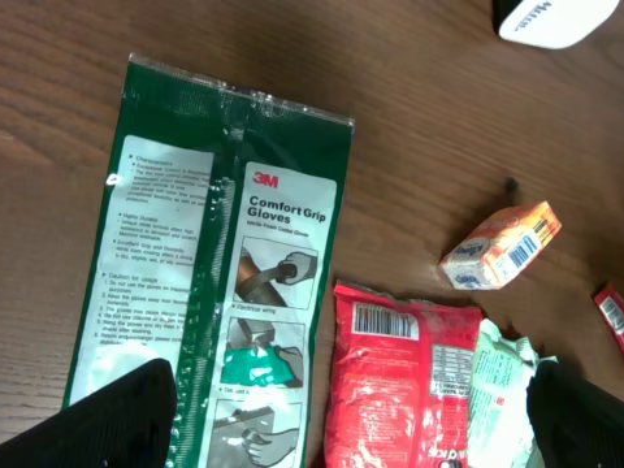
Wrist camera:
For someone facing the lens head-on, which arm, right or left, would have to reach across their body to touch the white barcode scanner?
right
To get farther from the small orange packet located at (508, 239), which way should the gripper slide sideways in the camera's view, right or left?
left
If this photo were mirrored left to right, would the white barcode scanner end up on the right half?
no
